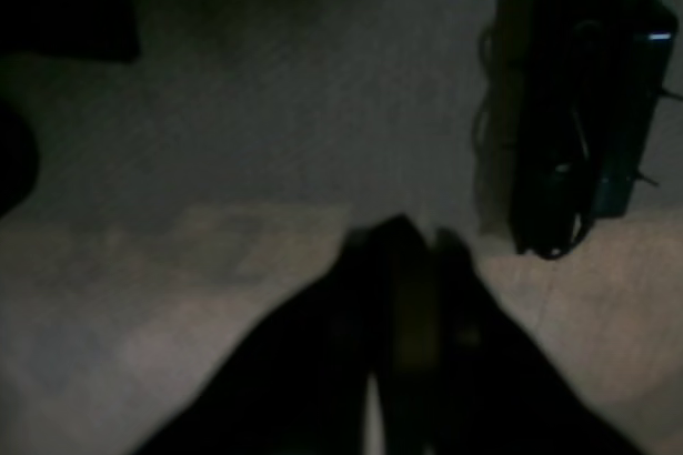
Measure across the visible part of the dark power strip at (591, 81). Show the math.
Actual size ~ 12.8 cm
Endpoints: (526, 73), (667, 92)
Size in the image = sqrt((667 - 526)**2 + (92 - 73)**2) = 142 px
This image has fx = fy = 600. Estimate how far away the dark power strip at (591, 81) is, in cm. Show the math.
Distance from the camera = focal length * actual size / size in the image = 600 * 12.8 / 142 = 54.1 cm
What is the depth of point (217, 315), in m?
0.827
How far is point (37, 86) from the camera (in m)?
0.613
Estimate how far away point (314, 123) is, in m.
0.627
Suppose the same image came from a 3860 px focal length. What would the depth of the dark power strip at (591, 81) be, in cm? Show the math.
Distance from the camera = focal length * actual size / size in the image = 3860 * 12.8 / 142 = 347.9 cm
